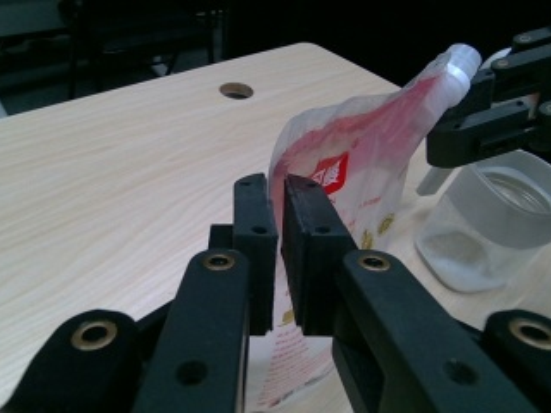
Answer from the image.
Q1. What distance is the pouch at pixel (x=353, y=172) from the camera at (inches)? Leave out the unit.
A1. 5.2

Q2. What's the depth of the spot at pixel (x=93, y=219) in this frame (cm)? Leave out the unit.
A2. 32.7

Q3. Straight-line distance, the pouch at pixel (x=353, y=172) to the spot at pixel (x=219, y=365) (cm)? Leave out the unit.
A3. 9.6

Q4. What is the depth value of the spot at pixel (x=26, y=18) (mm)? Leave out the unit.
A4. 1295

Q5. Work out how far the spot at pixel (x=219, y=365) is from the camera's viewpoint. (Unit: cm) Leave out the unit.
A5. 5.0

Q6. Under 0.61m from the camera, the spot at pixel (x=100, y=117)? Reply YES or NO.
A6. YES

